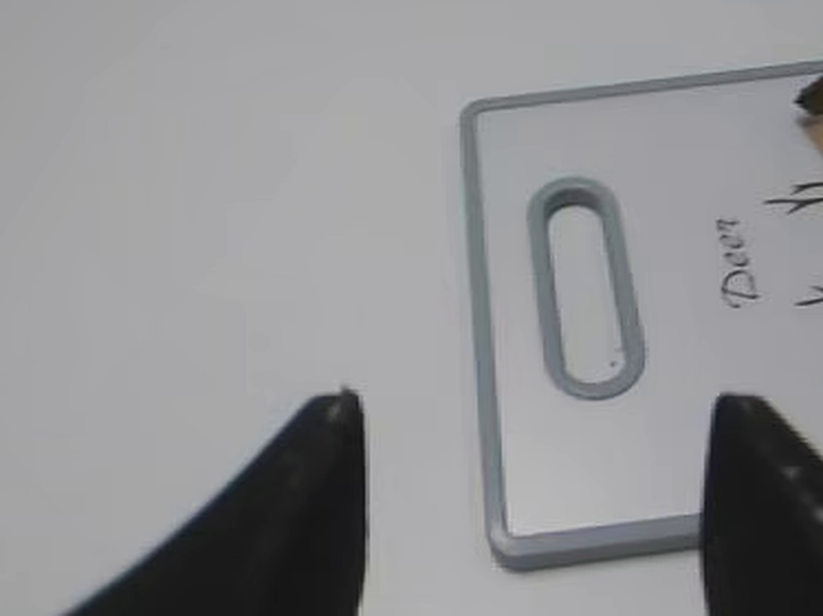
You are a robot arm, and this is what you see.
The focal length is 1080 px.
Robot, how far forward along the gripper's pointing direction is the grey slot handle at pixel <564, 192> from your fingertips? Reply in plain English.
About 352 mm, forward only.

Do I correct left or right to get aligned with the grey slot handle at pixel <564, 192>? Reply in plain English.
Right.

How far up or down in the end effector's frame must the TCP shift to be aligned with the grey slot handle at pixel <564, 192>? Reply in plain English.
Move the gripper 100 mm down.

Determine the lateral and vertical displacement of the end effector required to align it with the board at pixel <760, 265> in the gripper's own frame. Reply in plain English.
Go 98 mm right and 116 mm down.

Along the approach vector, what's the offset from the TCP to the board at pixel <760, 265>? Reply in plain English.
310 mm ahead.

